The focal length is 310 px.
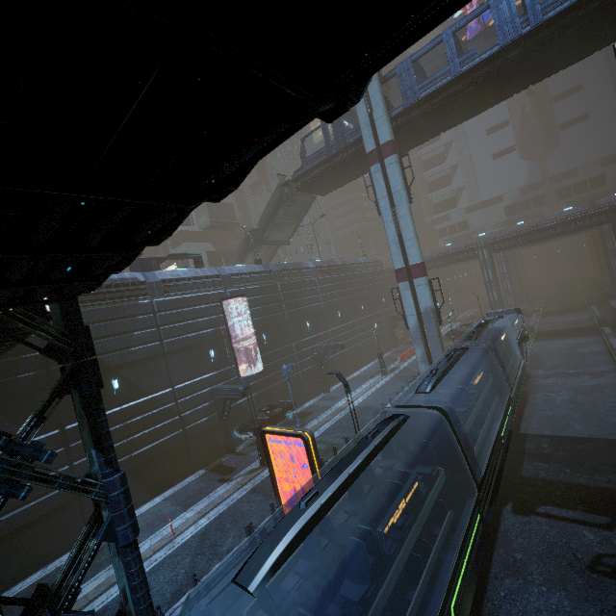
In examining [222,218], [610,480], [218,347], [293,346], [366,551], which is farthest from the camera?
[222,218]

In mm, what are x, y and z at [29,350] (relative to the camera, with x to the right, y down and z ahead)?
(-14030, 2157, 15508)

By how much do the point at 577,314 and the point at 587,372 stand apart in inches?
1022

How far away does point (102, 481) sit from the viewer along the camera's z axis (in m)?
5.93

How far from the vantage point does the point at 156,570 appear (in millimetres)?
12641

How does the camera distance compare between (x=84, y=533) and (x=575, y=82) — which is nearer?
(x=84, y=533)

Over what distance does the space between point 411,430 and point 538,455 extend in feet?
33.7

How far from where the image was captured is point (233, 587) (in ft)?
33.9

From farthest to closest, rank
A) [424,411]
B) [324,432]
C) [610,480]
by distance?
[324,432], [610,480], [424,411]

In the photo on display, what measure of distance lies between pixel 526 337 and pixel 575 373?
4251 mm

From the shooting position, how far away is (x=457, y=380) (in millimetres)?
16344

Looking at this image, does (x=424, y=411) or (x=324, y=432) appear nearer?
(x=424, y=411)

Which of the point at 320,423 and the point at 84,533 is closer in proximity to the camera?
the point at 84,533

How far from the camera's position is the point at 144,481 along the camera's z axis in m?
18.4

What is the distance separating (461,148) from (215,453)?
87.2m

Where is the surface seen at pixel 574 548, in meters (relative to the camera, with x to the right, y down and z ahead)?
(9.05, 8.16, 10.47)

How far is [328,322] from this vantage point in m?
35.0

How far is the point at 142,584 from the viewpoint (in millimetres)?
6082

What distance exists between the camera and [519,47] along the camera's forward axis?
17.9 metres

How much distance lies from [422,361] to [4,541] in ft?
81.7

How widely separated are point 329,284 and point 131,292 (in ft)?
70.5

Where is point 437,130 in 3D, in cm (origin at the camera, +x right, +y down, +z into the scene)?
(1028, -1410, 2445)

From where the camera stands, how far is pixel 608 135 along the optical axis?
61.1 metres
